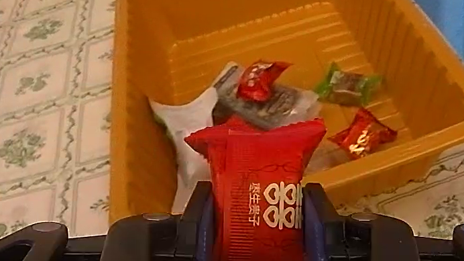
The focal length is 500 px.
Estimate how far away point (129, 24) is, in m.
0.40
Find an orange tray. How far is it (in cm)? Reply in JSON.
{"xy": [310, 0], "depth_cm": 46.6}
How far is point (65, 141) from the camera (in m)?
0.40
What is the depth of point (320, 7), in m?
0.46
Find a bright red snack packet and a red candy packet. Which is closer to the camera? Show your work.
Bright red snack packet: pixel (257, 78), depth ≈ 34.7 cm
Red candy packet: pixel (257, 169), depth ≈ 13.4 cm
Compare the depths: 13.4 < 34.7
Closer: red candy packet
